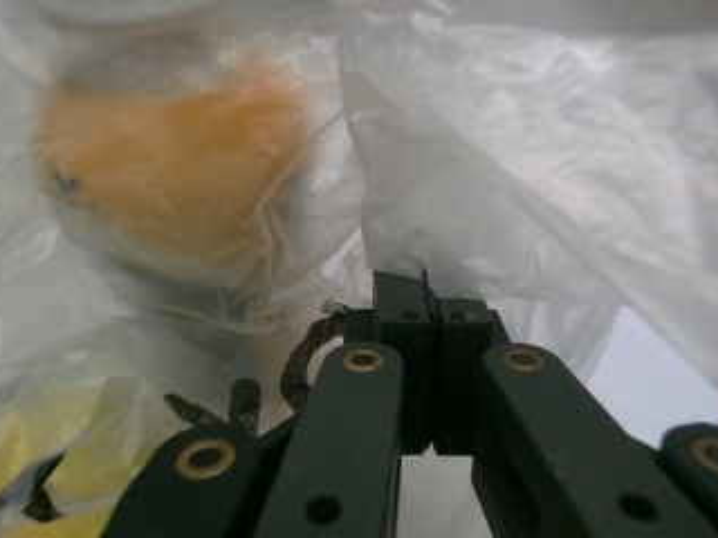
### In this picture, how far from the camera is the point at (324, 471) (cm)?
Depth: 5.6 centimetres.

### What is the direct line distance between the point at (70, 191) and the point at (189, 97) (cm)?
Roughly 5.4 centimetres in a straight line.

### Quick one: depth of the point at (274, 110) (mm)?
The depth is 183 millimetres.

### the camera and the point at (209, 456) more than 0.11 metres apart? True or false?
false

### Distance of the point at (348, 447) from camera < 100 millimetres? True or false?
true

